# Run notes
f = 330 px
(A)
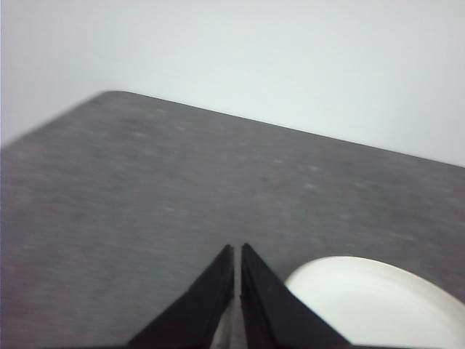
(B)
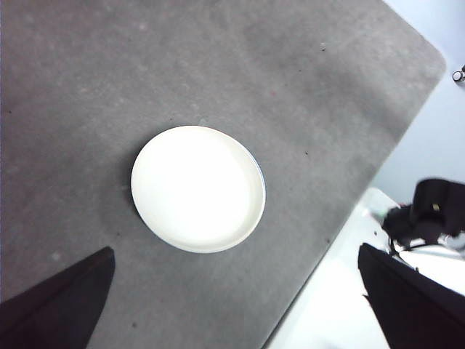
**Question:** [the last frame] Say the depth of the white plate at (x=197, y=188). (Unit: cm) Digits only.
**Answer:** 51.2

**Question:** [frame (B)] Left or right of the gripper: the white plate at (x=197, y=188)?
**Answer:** left

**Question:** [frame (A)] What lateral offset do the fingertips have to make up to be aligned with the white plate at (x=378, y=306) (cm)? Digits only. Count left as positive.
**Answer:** -13.3

